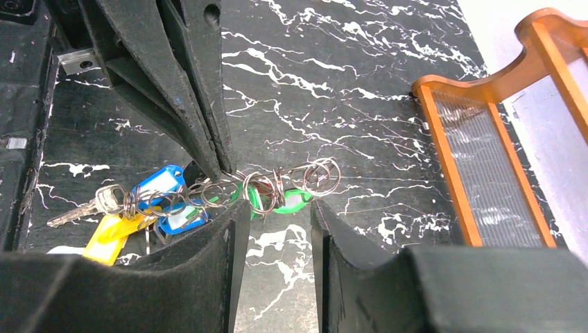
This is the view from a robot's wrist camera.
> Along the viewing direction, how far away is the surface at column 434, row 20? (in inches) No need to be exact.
24in
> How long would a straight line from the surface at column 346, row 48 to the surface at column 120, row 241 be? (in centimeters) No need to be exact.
37cm
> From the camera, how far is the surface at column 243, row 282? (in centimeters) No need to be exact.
25cm
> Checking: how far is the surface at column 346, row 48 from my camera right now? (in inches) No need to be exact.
17in
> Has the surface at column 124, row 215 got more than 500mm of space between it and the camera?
No
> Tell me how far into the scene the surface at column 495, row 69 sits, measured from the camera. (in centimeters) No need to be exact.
61cm
